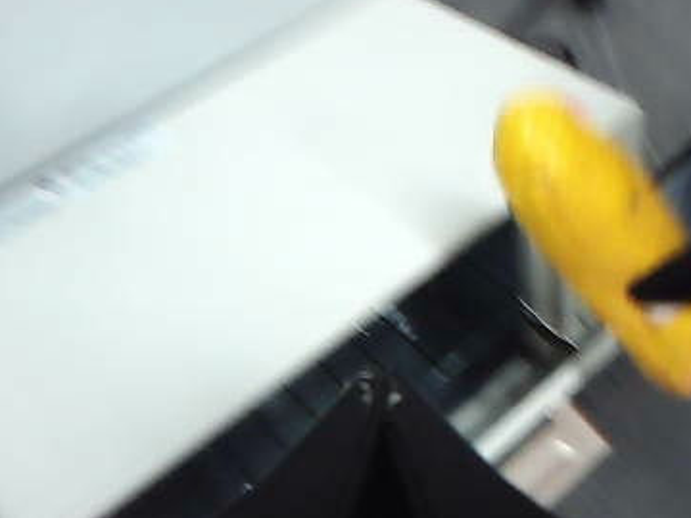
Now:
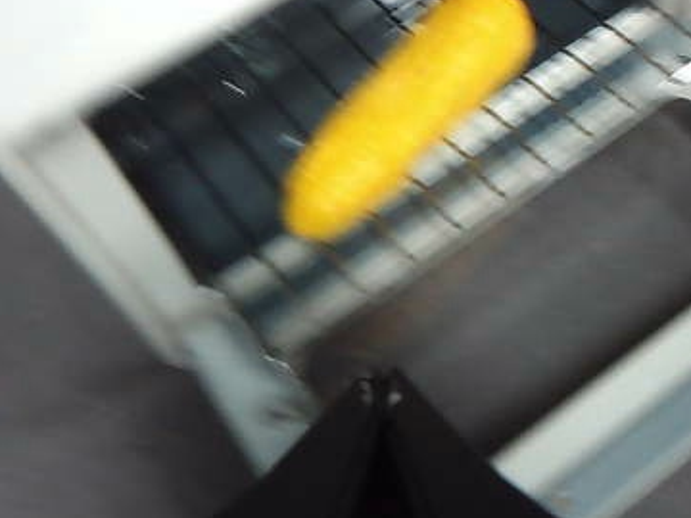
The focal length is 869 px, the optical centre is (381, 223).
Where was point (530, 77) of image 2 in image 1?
hidden
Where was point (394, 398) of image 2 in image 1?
on the gripper
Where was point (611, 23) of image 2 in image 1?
[498, 378]
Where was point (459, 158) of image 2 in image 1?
hidden
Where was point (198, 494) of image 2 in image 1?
out of view
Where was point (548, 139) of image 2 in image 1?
hidden
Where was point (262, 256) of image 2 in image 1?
out of view
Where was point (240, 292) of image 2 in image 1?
out of view
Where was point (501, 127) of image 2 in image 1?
hidden
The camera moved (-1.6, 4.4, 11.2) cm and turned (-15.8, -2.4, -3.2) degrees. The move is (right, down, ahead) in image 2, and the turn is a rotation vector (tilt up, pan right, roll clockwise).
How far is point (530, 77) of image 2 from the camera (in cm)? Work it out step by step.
Match in image 1: hidden, so can't triangulate
Estimated depth ≈ 39.4 cm
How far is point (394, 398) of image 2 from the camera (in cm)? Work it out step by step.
Match in image 1: it moves with the camera, so can't triangulate
Estimated depth ≈ 11.9 cm
